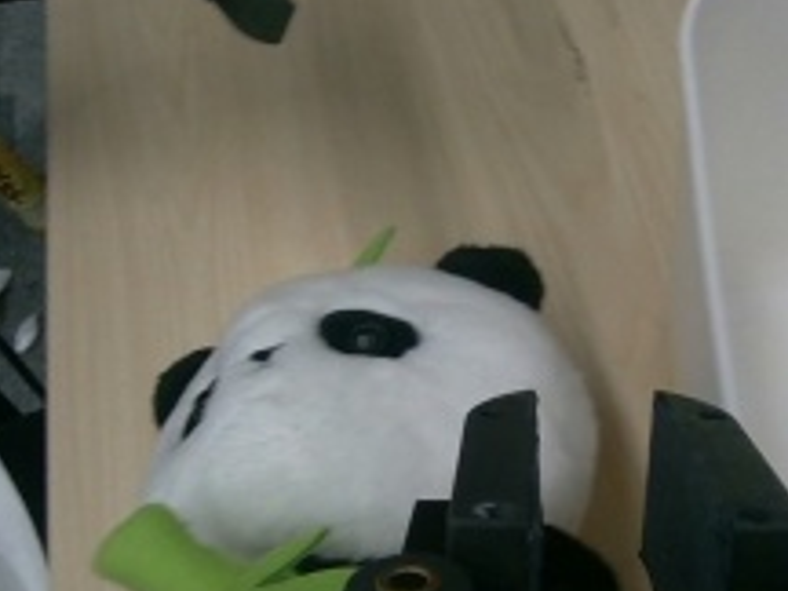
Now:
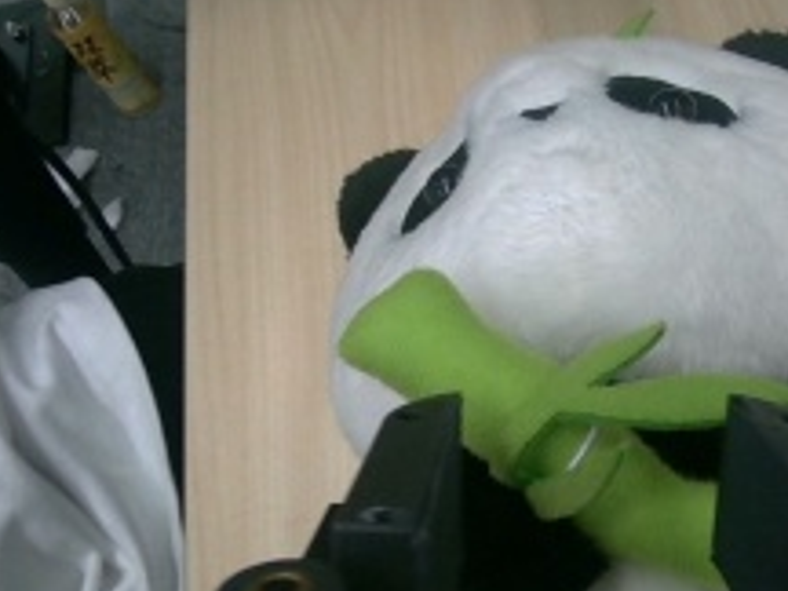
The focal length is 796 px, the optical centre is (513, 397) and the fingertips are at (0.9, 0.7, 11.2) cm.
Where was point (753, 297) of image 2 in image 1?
[408, 490]
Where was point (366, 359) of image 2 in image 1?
[111, 573]
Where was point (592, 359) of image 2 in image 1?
[265, 564]
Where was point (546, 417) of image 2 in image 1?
out of view
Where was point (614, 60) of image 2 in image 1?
[331, 300]
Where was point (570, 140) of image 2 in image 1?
[271, 386]
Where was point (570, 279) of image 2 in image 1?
[270, 493]
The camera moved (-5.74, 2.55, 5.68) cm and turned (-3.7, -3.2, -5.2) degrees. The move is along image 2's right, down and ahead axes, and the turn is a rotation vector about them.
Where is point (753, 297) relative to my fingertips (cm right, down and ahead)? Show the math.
Same point in image 1: (408, 490)
Lens distortion: small
Without the rotation = (408, 490) rotated by (3.7, 3.2, 5.2) degrees = (448, 430)
Disparity in x = 448 − 753 = -305 px
Pixels from centre = 448 − 513 = -65 px
Depth = (focal length × move right − pixels from centre × move ahead) / disparity = (796 × (-5.74) − (-65) × 5.68) / (-305) = (-4569.04 − (-369.2)) / (-305) = -4199.84 / (-305) = 13.8 cm
Right of the camera = (x − centre x) × depth / focal length = (753 − 513) × 13.8 / 796 = 4.2 cm
Down from the camera = (y − centre y) × depth / focal length = (297 − 397) × 13.8 / 796 = -1.7 cm
Offset = (right, down, depth) − fingertips = (4.2, -1.7, 13.8) − (0.9, 0.7, 11.2) = (3.3, -2.4, 2.6) cm
Between the fingers? no
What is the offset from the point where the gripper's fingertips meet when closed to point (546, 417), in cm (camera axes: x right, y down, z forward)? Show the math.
Same point in image 1: out of view, so can't triangulate
Depth ≈ 9.4 cm
Right of the camera = (x − centre x) × depth / focal length = (546 − 513) × 9.4 / 796 = 0.4 cm
Down from the camera = (y − centre y) × depth / focal length = (417 − 397) × 9.4 / 796 = 0.2 cm
Offset = (right, down, depth) − fingertips = (0.4, 0.2, 9.4) − (0.9, 0.7, 11.2) = (-0.5, -0.5, -1.8) cm
Between the fingers? yes
